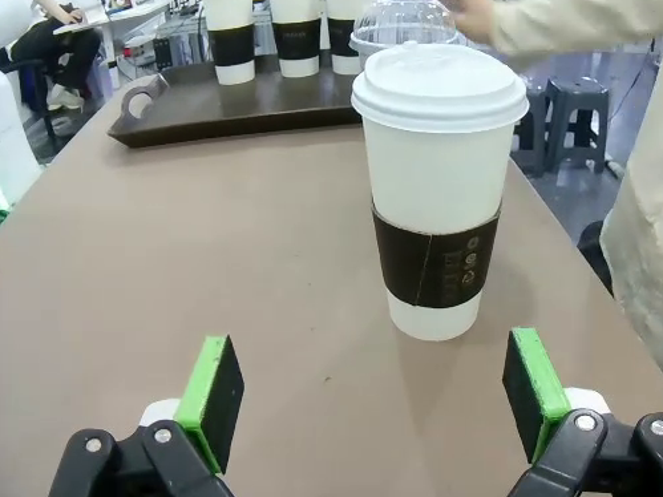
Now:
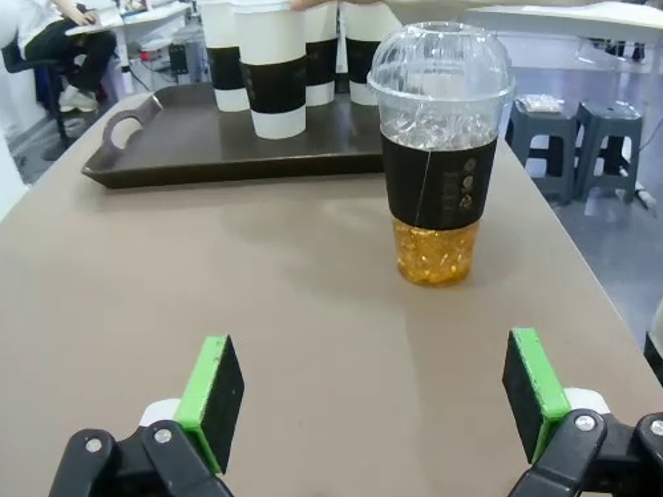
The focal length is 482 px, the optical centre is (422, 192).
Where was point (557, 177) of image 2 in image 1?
[529, 150]
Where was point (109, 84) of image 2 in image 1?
[93, 82]
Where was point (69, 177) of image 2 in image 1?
[92, 142]
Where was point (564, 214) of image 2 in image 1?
[538, 186]
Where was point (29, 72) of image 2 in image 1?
[15, 74]
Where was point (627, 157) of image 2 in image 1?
[596, 129]
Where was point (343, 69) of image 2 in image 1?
[326, 46]
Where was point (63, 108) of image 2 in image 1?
[50, 106]
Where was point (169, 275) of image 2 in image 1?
[193, 202]
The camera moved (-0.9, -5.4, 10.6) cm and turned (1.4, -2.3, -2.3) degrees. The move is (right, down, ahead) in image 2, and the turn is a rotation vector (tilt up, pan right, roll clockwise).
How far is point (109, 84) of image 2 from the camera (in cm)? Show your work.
In image 1: (93, 82)
Lens distortion: too large to triangulate
Estimated depth ≈ 255.4 cm
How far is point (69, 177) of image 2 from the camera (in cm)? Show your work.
In image 1: (92, 142)
Lens distortion: too large to triangulate
Estimated depth ≈ 47.9 cm
